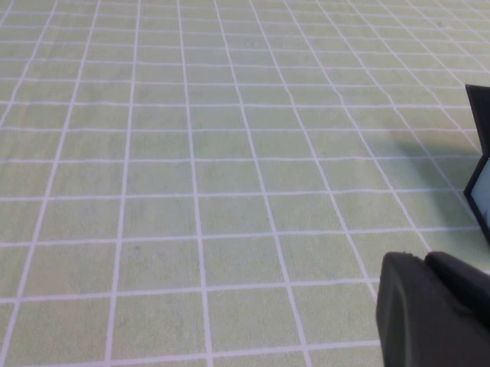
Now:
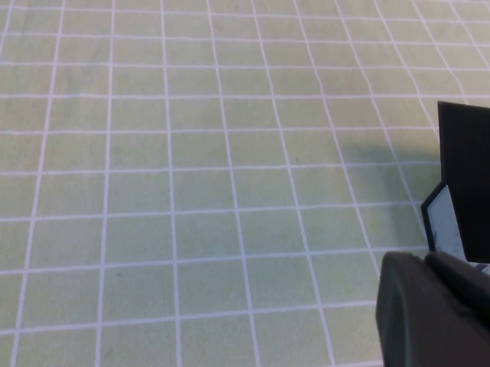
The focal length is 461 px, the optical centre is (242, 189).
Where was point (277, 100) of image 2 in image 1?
[298, 108]
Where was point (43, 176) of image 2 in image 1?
[59, 164]
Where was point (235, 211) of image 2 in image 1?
[263, 194]
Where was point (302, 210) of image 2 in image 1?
[334, 195]
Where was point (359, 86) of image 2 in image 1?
[379, 98]
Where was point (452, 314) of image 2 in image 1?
on the gripper
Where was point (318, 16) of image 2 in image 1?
[330, 51]
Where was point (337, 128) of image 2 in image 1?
[362, 129]
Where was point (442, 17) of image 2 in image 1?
[451, 51]
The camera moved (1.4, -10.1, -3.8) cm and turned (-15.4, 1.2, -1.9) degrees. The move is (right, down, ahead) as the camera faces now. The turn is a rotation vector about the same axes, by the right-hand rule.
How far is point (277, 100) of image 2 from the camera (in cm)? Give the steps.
Match in image 1: (298, 108)
Lens distortion: small
With the camera's turn undone = (298, 108) rotated by (15.4, -1.2, 1.9) degrees = (298, -27)
Parallax in y = -27 - 100 = -127 px
Pixels from centre = -27 - 189 = -216 px
Depth = (focal length · move down - pixels from centre · move ahead) / parallax = (461 · (-10.1) - (-216) · (-3.8)) / (-127) = (-4656.1 - 820.8) / (-127) = -5476.9 / (-127) = 43.1 cm
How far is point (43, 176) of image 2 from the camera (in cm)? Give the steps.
Match in image 1: (59, 164)
Lens distortion: small
With the camera's turn undone = (59, 164) rotated by (15.4, -1.2, 1.9) degrees = (40, 27)
Parallax in y = 27 - 176 = -149 px
Pixels from centre = 27 - 189 = -162 px
Depth = (focal length · move down - pixels from centre · move ahead) / parallax = (461 · (-10.1) - (-162) · (-3.8)) / (-149) = (-4656.1 - 615.6) / (-149) = -5271.7 / (-149) = 35.4 cm
